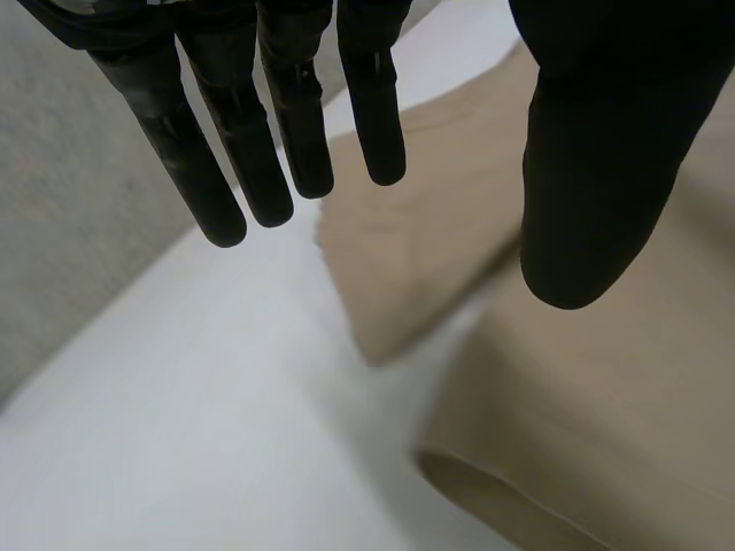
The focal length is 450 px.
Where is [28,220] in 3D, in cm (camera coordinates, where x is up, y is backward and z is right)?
(7.5, -57.6, -43.9)

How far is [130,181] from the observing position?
2.038 feet

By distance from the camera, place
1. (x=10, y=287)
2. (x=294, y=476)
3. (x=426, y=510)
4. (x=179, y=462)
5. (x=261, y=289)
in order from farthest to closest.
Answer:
1. (x=10, y=287)
2. (x=261, y=289)
3. (x=179, y=462)
4. (x=294, y=476)
5. (x=426, y=510)

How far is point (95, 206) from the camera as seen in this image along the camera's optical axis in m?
0.609

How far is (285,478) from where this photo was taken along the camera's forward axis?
256mm

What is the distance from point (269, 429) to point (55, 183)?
0.498 m

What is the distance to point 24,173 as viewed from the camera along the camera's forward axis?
1.835ft

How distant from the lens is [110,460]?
36.3cm

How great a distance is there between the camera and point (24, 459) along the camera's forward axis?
456mm

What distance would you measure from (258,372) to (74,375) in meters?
0.341

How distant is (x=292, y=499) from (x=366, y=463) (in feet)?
0.156

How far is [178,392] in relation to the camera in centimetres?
37.6

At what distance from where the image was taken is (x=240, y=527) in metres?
0.250

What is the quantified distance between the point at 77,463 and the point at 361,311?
29.2cm

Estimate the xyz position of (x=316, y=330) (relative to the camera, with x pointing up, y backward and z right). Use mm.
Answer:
(-38, -334, -39)

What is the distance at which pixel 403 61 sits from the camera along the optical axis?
2.167ft

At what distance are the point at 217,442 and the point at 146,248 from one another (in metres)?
0.443

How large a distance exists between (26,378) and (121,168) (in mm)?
326

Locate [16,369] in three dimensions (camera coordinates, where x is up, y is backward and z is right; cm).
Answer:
(-12.5, -62.3, -49.1)

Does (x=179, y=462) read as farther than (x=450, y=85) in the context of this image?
No

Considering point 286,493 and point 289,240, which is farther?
point 289,240

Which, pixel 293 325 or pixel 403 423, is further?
pixel 293 325

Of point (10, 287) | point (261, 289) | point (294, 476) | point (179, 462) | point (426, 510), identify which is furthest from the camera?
point (10, 287)
